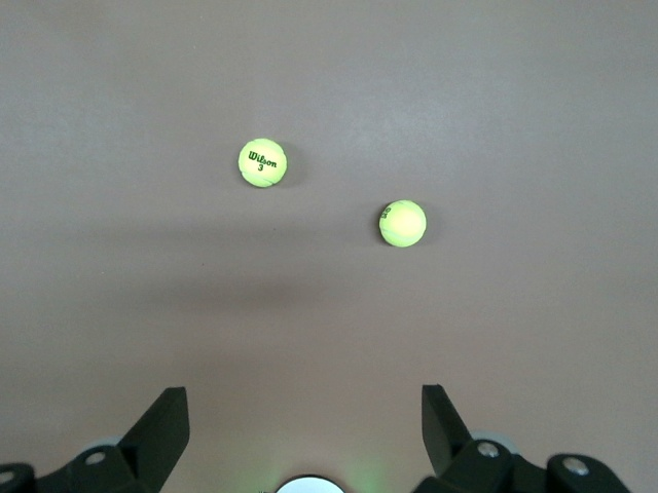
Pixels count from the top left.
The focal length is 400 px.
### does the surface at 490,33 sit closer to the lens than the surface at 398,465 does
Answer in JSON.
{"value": true}

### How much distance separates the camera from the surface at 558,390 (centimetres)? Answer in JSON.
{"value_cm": 68.3}

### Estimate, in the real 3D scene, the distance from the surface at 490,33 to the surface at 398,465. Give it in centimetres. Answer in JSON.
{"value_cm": 72.8}

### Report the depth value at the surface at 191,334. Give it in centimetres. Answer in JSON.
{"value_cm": 66.6}

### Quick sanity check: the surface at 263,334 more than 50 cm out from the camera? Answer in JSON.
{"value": true}

